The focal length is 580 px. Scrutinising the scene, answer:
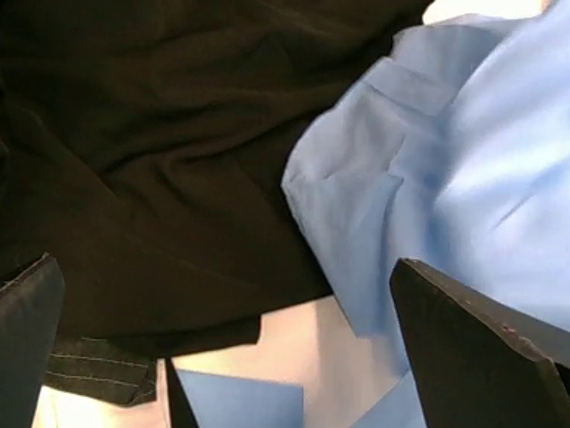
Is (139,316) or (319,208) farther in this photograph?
(319,208)

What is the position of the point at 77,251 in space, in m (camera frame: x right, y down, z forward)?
(-0.118, 0.021, 0.320)

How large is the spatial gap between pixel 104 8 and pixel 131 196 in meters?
0.132

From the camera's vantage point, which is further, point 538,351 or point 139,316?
point 139,316

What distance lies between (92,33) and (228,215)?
14.8cm

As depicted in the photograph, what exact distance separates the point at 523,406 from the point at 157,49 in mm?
338

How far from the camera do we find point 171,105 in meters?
0.369

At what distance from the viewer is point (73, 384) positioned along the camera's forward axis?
0.312m

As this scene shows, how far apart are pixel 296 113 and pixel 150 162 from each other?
4.56 inches

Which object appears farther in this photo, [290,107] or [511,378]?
[290,107]

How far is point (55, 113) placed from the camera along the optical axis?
34.3 cm

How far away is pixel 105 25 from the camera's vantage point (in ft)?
1.210

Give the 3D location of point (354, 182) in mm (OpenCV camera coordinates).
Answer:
(42, -19, 360)

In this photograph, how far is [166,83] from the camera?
0.370 m

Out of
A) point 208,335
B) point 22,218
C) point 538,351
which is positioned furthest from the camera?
point 208,335

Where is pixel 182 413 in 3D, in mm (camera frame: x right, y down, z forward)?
(-59, 115, 331)

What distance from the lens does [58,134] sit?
345 mm

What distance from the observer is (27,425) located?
0.122 meters

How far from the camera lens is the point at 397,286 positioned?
15.7 cm

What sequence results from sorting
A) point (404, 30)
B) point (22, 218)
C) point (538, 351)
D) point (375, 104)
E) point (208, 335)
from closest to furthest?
point (538, 351) < point (22, 218) < point (208, 335) < point (375, 104) < point (404, 30)

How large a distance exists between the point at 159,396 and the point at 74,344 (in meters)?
0.057

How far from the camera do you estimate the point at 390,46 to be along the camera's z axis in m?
0.482

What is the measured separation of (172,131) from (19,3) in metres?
0.125
